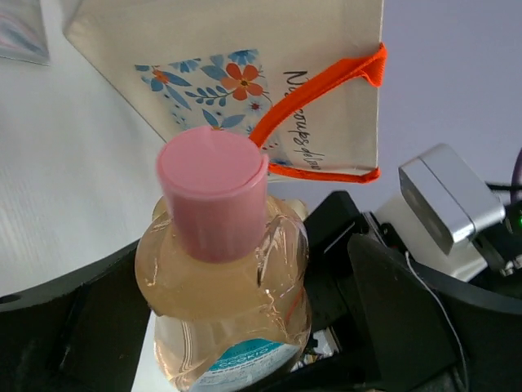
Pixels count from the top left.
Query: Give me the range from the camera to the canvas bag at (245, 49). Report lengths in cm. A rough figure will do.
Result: approx. 27 centimeters
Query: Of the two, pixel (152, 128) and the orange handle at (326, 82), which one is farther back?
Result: pixel (152, 128)
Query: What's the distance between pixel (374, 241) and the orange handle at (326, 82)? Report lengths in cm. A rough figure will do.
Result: approx. 18 centimeters
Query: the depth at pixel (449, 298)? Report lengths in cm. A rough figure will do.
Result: approx. 7 centimeters
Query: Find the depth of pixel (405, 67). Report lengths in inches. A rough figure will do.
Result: approx. 26 inches
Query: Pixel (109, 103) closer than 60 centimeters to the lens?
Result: yes
